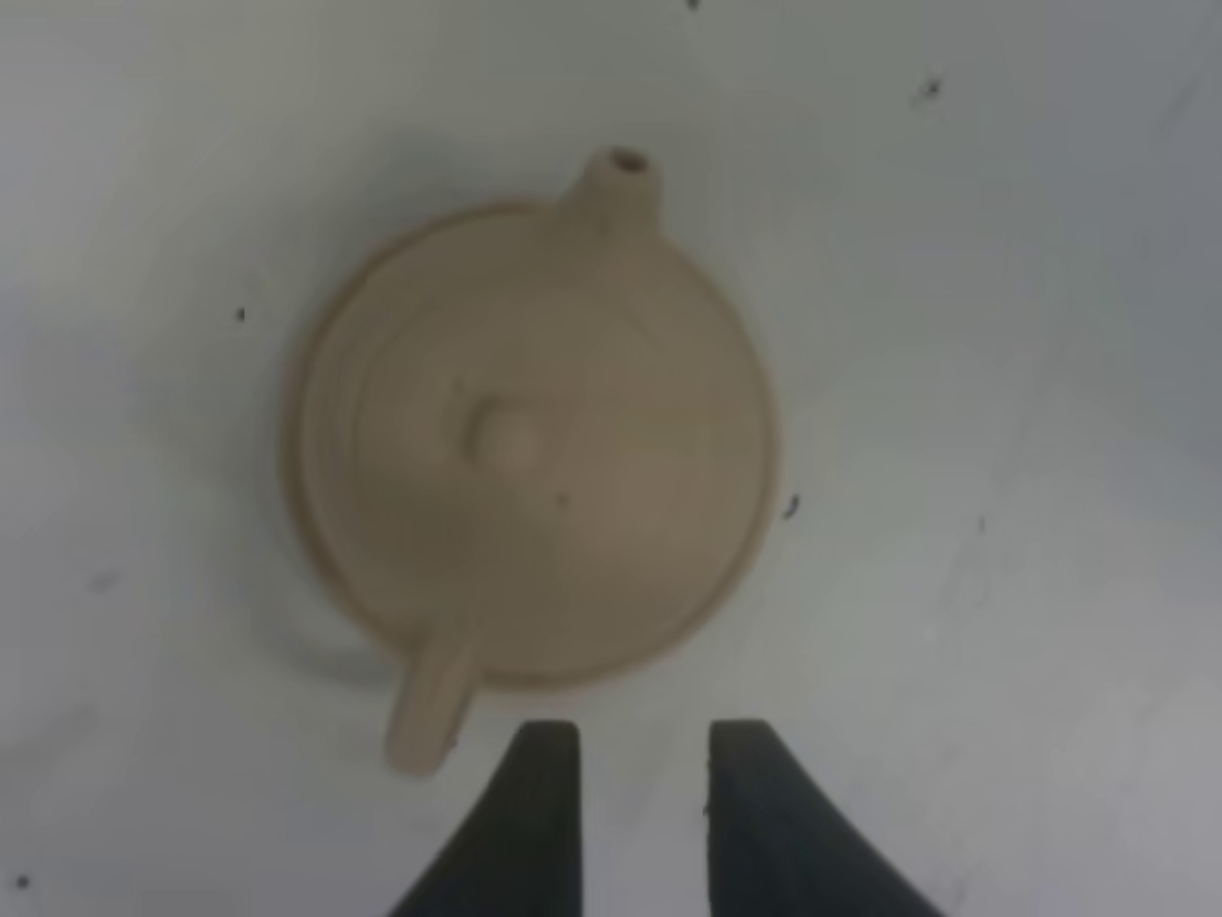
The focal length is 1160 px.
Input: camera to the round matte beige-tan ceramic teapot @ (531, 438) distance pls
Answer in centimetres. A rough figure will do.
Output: 25 centimetres
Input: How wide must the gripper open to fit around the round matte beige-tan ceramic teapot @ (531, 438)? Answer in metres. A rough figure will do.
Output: 0.11 metres
